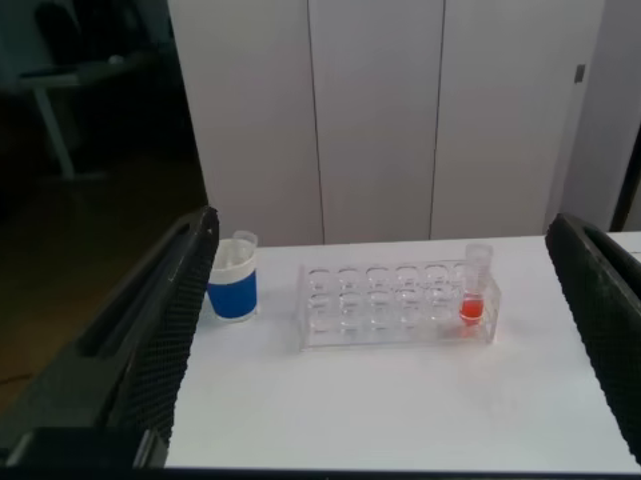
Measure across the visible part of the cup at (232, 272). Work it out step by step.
Physical span ≈ 11.4 cm
Endpoints: (232, 235), (232, 320)
Span in the image = 320 - 235 = 85 px
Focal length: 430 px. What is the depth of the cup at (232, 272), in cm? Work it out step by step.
Distance = focal length * physical span / span in the image = 430 * 11.4 / 85 = 57.7 cm
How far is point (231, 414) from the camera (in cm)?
45.1
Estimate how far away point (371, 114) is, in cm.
139.5
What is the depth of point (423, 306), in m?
0.509
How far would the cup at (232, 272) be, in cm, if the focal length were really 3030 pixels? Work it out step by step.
Distance = focal length * physical span / span in the image = 3030 * 11.4 / 85 = 406.4 cm
